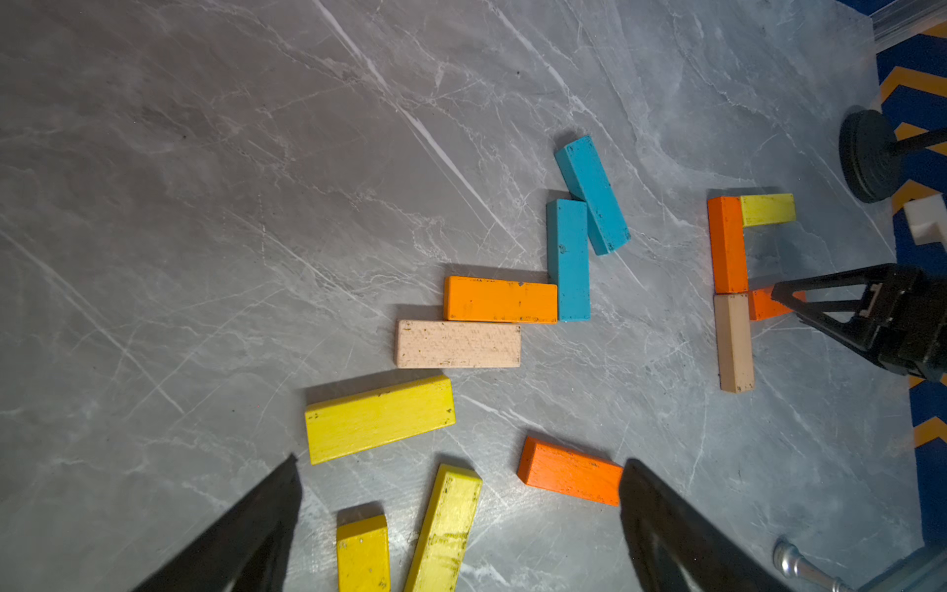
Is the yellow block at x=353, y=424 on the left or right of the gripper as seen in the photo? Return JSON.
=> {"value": "left"}
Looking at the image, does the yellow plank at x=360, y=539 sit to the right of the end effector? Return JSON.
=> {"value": false}
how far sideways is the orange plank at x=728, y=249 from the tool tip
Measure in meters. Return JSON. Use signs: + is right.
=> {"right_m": 0.259}
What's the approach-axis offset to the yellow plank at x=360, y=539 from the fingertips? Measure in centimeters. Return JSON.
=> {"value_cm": 5.0}
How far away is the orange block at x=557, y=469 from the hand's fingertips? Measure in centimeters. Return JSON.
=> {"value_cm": 17.8}
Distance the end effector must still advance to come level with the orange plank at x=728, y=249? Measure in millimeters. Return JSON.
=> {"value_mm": 243}
